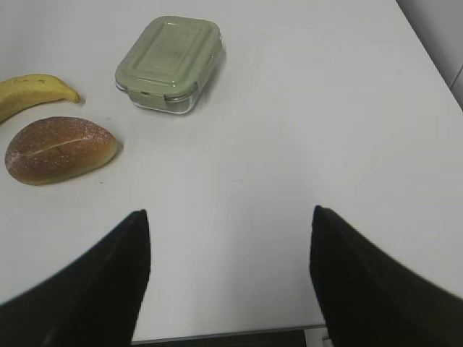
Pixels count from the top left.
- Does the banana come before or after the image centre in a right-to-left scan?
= after
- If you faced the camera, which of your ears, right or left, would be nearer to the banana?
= right
